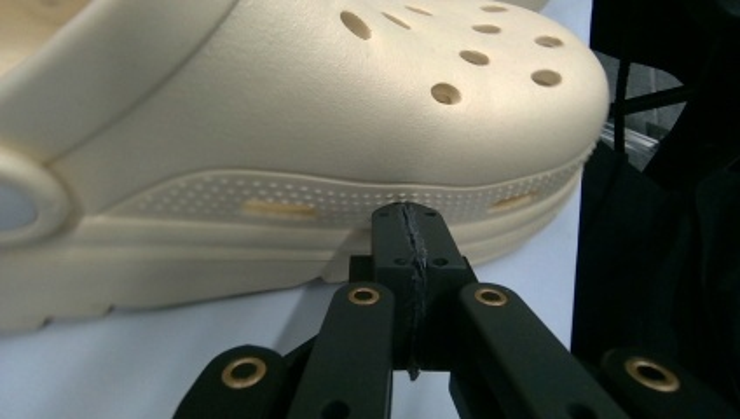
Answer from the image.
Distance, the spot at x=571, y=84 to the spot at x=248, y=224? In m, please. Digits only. 0.112
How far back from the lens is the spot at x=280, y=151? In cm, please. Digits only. 10.0
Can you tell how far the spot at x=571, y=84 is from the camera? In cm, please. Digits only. 12.3
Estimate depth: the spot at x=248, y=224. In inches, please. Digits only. 4.4
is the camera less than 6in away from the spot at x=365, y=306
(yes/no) Yes
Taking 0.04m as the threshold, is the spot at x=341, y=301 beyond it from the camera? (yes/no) Yes
